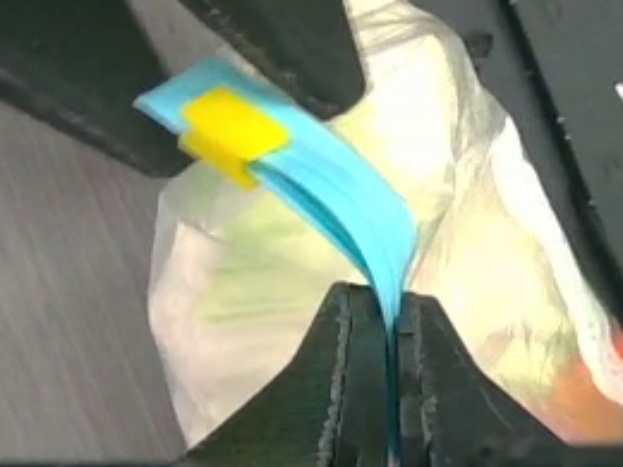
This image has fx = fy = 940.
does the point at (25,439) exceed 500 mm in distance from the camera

nope

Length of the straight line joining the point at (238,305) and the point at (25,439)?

21.5 cm

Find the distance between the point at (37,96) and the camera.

14.0 cm

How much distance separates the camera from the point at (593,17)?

38.4 cm

